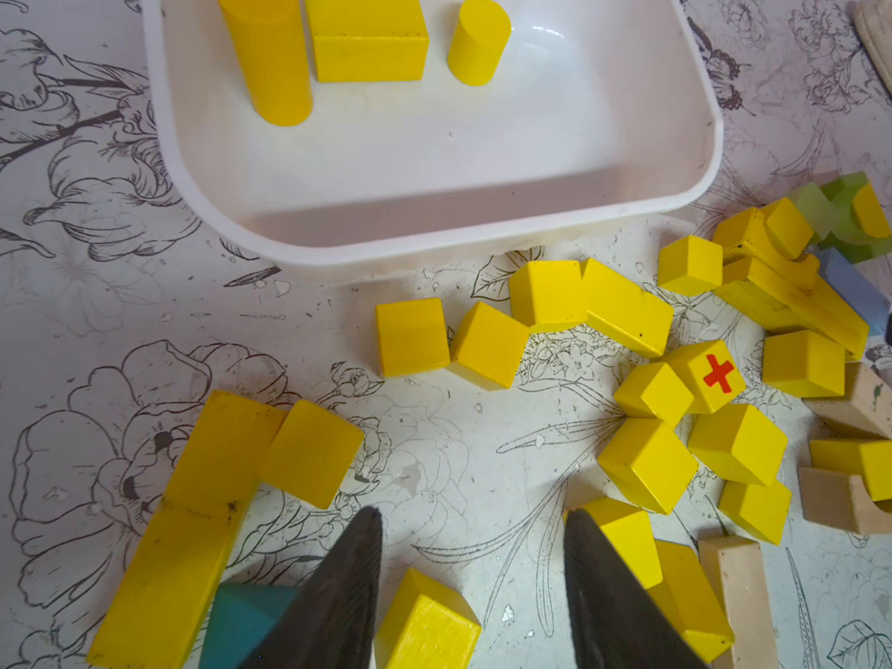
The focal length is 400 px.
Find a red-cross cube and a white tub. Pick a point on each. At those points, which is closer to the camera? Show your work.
Red-cross cube: pixel (710, 375), depth ~ 21.4 cm
White tub: pixel (418, 245), depth ~ 14.5 cm
Depths: 14.5 < 21.4
Answer: white tub
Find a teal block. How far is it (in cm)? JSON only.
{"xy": [239, 617], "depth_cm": 15.0}
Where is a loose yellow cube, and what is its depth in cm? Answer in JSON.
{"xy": [425, 625], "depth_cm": 15.3}
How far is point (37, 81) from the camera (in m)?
0.184
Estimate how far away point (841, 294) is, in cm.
27.8
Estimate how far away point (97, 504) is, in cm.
15.8
